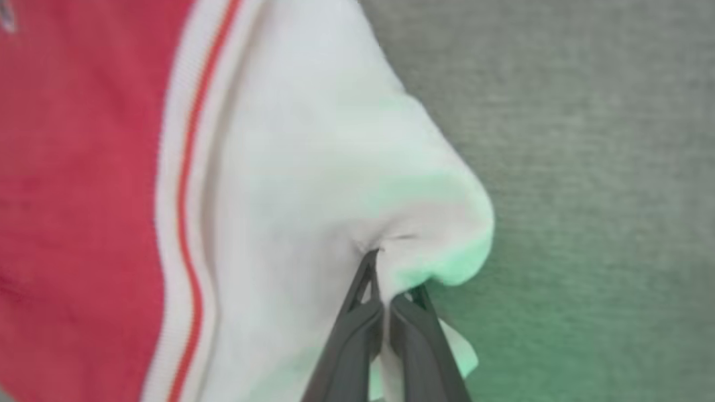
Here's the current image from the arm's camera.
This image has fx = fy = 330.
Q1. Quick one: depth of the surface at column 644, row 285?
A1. The depth is 84 mm.

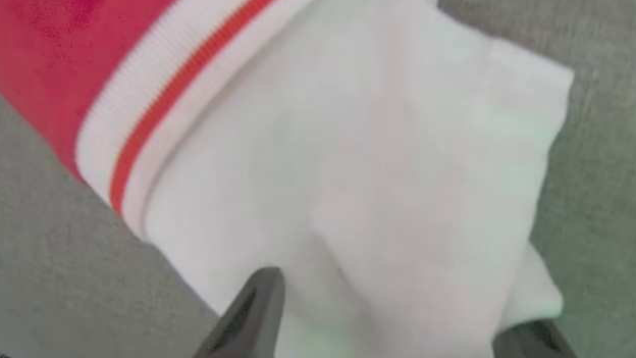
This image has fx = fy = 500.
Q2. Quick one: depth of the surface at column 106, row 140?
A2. The depth is 116 mm.

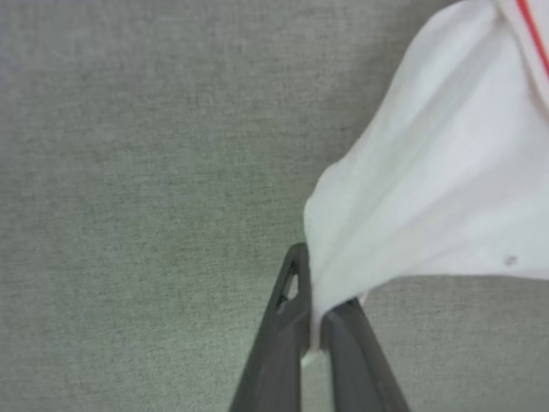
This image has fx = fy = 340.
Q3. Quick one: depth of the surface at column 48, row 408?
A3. The depth is 172 mm.

